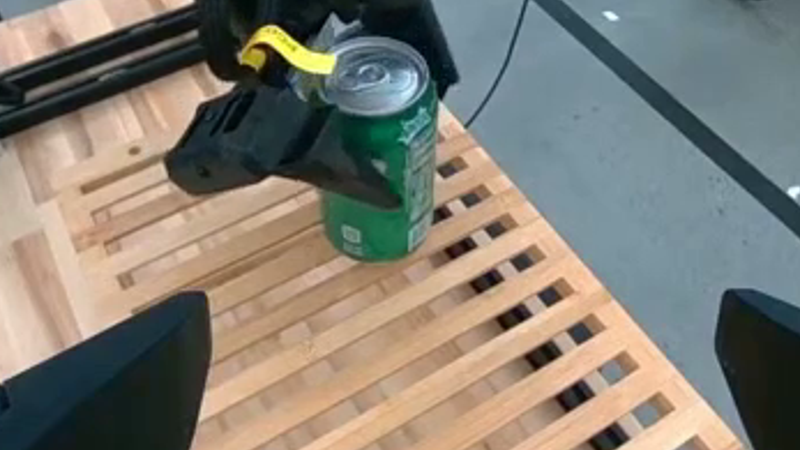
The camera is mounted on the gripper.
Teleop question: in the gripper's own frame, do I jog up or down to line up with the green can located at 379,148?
down
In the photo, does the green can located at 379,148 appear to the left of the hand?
yes
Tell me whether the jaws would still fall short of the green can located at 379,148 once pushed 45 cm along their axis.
no
